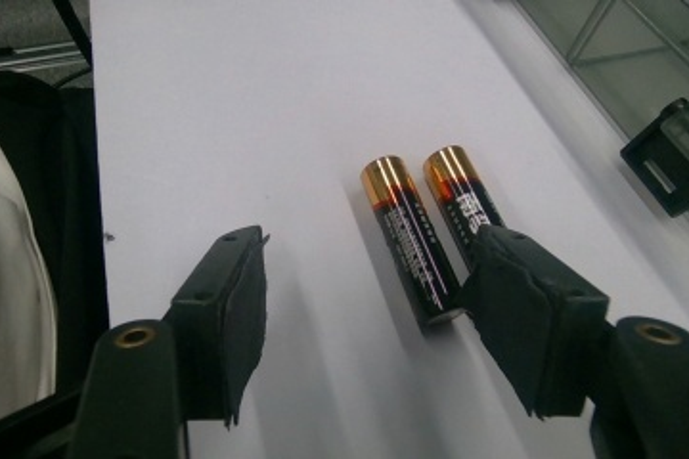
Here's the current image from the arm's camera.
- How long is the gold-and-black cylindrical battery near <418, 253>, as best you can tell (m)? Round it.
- 0.05 m.
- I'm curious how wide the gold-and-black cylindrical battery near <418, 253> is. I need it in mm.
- 12 mm.
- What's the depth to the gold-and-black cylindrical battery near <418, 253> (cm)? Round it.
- 11 cm.
